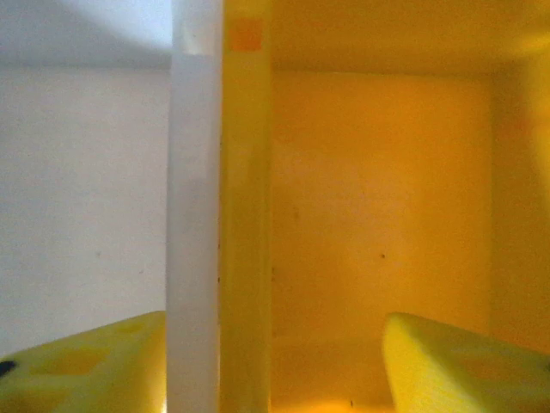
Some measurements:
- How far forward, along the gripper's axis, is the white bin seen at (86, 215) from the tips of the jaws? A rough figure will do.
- Around 5 cm to go.
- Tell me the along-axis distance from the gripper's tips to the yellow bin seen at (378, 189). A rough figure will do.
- Roughly 6 cm ahead of the tips.
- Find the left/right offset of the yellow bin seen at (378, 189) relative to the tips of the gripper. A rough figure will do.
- It comes to 4 cm to the right.
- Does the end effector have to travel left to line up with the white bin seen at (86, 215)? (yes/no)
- Yes
